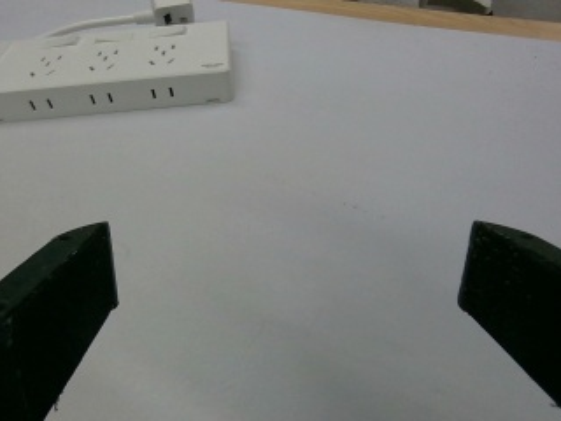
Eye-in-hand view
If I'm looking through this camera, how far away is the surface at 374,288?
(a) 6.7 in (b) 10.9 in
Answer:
(a) 6.7 in
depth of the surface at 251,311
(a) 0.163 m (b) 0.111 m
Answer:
(a) 0.163 m
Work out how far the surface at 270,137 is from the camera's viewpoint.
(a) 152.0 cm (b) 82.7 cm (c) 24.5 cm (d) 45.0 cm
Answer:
(c) 24.5 cm
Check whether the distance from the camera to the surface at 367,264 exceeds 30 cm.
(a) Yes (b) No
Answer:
(b) No
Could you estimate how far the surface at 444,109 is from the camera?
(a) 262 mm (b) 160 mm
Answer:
(a) 262 mm
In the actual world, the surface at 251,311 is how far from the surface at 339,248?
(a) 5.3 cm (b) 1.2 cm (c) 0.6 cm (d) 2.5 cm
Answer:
(a) 5.3 cm
